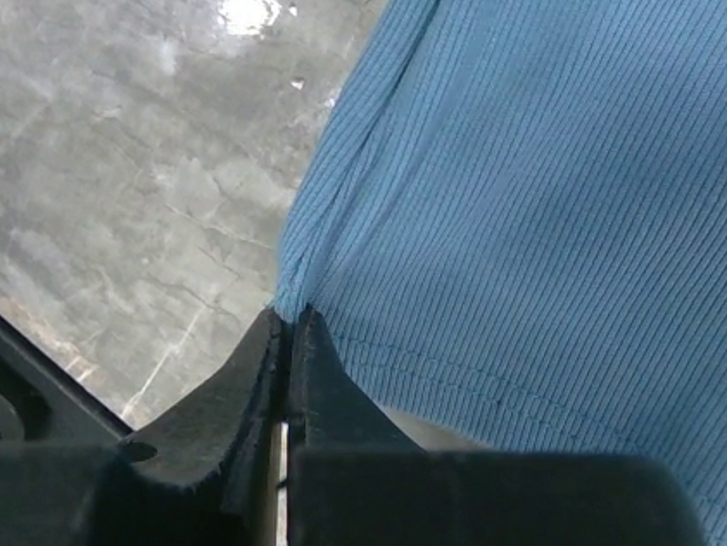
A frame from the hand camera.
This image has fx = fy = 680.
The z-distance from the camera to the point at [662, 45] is 13 cm.
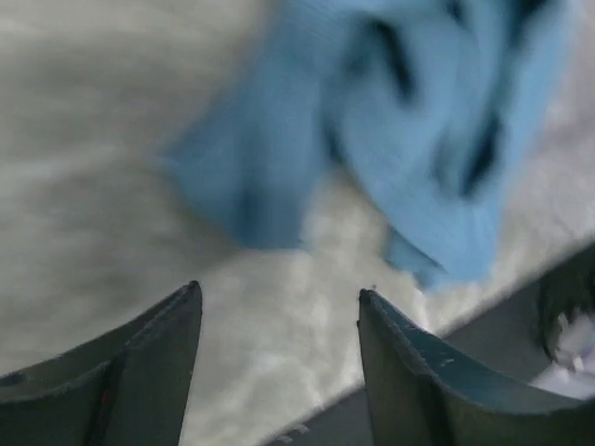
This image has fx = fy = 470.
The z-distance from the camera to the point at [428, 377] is 8 cm.
